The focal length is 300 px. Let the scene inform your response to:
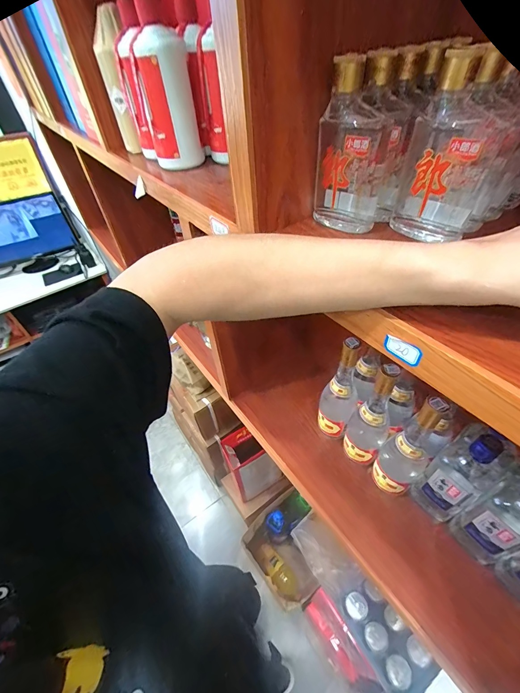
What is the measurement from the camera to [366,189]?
0.30 m

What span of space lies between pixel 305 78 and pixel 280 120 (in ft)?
0.12

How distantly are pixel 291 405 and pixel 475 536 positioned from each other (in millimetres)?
403

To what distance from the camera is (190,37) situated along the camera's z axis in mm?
417

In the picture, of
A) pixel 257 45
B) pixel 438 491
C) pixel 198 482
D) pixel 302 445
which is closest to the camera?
pixel 257 45

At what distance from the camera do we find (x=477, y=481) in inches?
17.38

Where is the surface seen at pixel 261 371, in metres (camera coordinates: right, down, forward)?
(0.004, 0.063, 0.768)

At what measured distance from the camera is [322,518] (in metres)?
0.61

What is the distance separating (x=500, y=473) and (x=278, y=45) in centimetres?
54.8

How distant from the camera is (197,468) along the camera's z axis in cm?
174.6

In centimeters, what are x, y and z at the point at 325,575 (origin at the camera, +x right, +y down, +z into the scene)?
(18.1, 63.4, 83.8)

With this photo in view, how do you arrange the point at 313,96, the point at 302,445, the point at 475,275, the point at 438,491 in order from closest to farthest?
the point at 475,275, the point at 313,96, the point at 438,491, the point at 302,445

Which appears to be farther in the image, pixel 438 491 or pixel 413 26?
pixel 438 491

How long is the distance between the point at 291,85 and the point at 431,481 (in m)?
0.56

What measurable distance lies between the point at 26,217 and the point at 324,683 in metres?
2.48

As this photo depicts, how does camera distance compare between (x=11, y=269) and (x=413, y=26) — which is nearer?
(x=413, y=26)

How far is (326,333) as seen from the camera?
767 mm

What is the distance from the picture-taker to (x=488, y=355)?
19.0 cm

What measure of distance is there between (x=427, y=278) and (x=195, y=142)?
45.4 centimetres

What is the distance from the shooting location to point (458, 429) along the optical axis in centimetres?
52.1

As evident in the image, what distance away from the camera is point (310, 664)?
3.840 ft

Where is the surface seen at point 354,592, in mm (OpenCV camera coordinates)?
(244, 639, 785)

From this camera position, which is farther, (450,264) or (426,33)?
(426,33)
